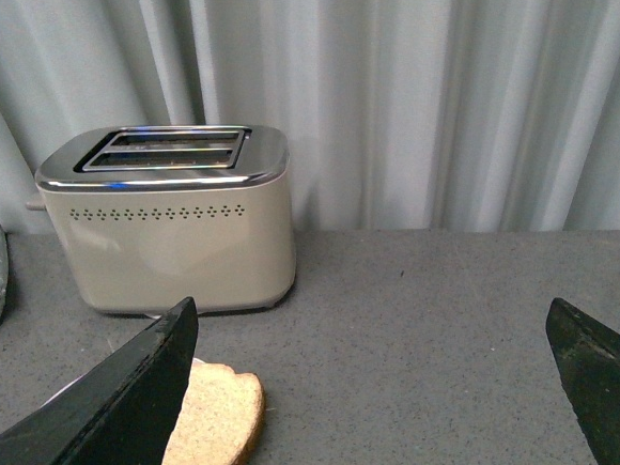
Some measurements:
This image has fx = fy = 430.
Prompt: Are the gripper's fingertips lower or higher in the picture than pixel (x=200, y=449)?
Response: Higher

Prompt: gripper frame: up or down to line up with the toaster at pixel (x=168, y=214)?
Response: Down

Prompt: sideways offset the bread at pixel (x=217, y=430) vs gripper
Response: Left by 0.098 m

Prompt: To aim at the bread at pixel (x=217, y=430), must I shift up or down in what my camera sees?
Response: Down

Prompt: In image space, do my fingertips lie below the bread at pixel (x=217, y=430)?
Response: No

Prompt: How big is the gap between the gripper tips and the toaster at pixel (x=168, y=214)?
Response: About 0.356 m

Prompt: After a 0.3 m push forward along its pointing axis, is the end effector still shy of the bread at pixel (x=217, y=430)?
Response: No

